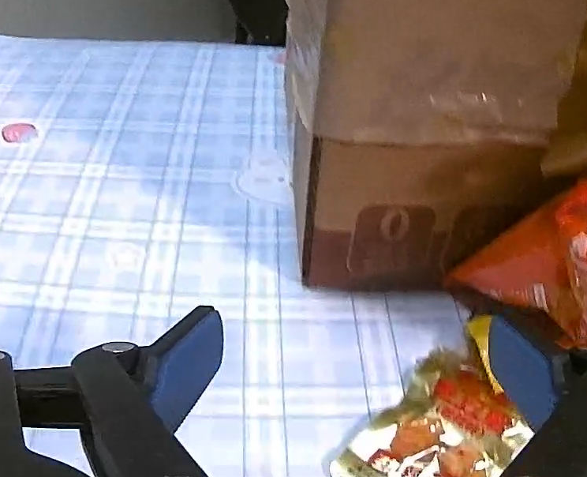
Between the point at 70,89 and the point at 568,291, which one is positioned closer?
the point at 568,291

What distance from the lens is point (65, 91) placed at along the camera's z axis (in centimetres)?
41.8

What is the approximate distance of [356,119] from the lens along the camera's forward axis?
213mm

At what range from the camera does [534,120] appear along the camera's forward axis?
21.0cm

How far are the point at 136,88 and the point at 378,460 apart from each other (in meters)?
0.324

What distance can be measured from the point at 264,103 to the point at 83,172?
14.7cm

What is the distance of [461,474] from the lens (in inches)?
8.65

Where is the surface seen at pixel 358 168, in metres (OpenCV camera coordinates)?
(0.027, -0.029, 0.243)

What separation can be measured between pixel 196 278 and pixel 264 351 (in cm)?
5.6

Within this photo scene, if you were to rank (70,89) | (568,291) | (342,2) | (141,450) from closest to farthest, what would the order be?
(141,450) → (342,2) → (568,291) → (70,89)

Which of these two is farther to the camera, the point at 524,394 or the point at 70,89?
the point at 70,89

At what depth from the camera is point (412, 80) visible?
198 millimetres

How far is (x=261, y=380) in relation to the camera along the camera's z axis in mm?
252

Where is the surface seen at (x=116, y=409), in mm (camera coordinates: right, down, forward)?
(-27, 26, 83)

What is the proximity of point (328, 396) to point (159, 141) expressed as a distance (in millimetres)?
210

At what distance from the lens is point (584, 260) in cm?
19.8

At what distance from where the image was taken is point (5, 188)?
33.0 centimetres

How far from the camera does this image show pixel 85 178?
344 mm

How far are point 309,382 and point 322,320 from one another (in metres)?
0.037

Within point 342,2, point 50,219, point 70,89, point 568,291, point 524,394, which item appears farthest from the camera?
point 70,89

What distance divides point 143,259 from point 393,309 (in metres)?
0.129

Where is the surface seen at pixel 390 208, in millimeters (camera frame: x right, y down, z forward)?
(43, -13, 260)

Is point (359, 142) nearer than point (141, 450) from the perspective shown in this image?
No
